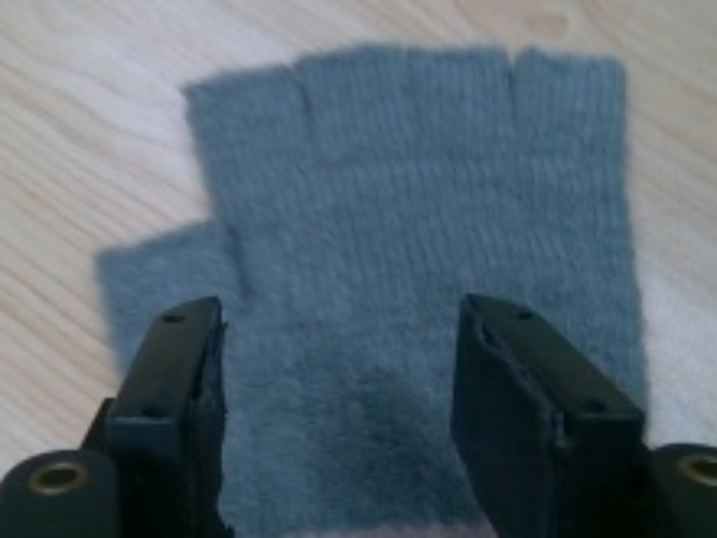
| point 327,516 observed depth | 13.7 centimetres |
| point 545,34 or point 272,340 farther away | point 545,34 |
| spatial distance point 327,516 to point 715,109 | 12.8 centimetres |
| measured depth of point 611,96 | 17.1 centimetres |
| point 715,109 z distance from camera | 17.4 centimetres |
